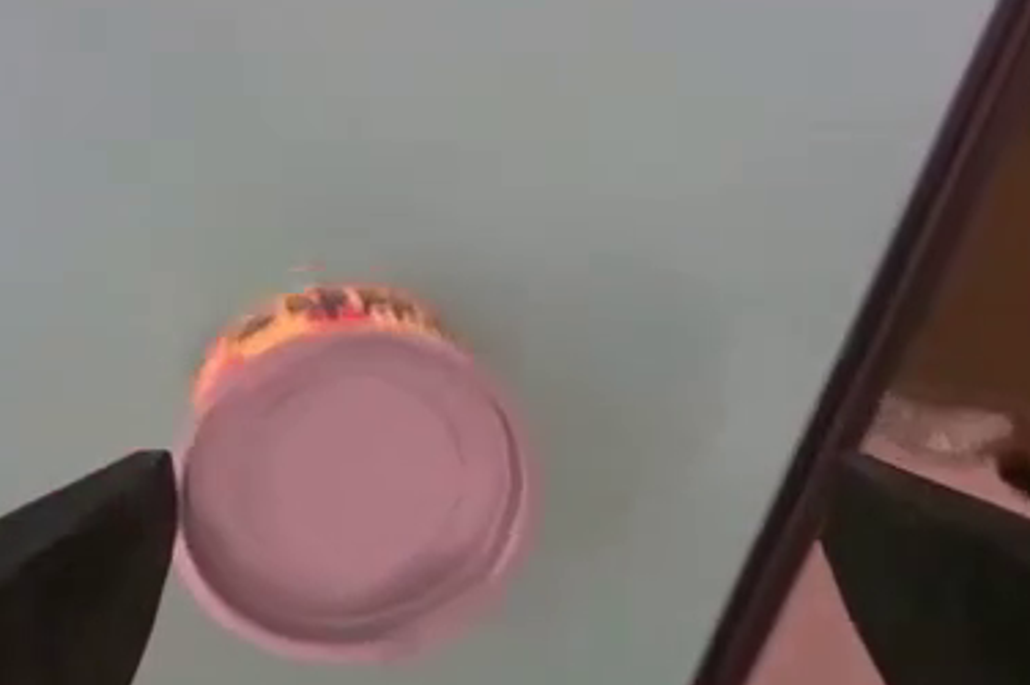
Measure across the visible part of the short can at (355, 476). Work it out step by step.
True span ≈ 6.9 cm
Edge pixels: (350, 655), (361, 285)
Span in the image = √((361 − 350)² + (655 − 285)²) = 370 px
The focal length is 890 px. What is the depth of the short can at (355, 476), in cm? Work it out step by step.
Depth = focal length × true span ÷ span in the image = 890 × 6.9 ÷ 370 = 16.6 cm
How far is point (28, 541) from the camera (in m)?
0.078
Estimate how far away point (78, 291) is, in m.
0.166
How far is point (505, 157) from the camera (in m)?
0.175
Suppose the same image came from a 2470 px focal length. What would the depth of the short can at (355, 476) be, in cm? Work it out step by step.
Depth = focal length × true span ÷ span in the image = 2470 × 6.9 ÷ 370 = 46.1 cm
